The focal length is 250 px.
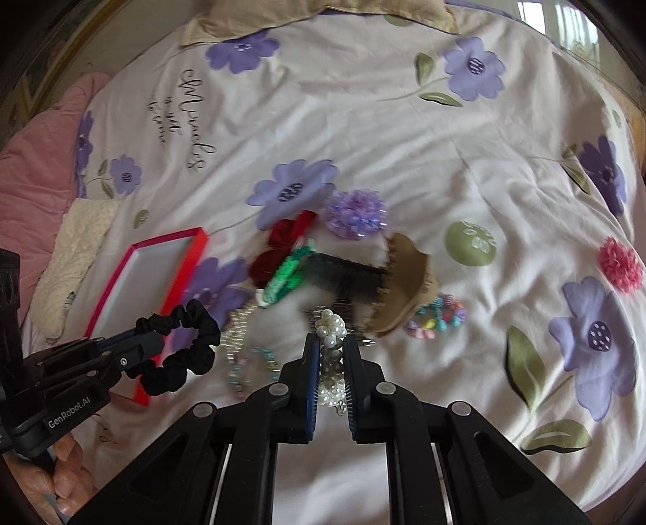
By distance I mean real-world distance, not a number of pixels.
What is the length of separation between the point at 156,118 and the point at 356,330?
0.639 metres

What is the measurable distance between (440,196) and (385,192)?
0.267 feet

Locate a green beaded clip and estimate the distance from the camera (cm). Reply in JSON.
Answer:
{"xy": [287, 275], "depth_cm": 27.7}

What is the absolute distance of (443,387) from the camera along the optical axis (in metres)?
0.170

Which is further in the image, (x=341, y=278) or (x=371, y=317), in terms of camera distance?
(x=341, y=278)

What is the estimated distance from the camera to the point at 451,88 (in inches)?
14.49

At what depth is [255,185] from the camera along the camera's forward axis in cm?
42.6

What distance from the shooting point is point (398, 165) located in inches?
14.59

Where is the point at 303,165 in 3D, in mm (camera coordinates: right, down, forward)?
(-46, -203, 421)

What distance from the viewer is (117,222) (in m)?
0.483

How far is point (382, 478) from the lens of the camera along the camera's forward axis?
0.129 m

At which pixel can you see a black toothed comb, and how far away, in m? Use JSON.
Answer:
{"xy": [347, 279], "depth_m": 0.275}

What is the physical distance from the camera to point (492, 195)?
12.03 inches

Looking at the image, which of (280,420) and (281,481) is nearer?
(280,420)

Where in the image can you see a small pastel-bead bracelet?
(437, 317)

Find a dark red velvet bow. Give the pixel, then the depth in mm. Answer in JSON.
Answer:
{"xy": [283, 250], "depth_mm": 309}

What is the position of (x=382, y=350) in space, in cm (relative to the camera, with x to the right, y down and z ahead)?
(5.0, 6.7, 21.7)

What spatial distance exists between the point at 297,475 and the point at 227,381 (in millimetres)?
124

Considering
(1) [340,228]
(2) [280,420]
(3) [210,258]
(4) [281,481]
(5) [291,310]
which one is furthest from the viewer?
(3) [210,258]

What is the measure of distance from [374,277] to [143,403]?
1.018 ft

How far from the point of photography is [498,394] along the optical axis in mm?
152

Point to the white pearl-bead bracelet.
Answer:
(331, 329)

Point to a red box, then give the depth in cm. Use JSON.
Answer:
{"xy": [183, 262], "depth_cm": 31.9}
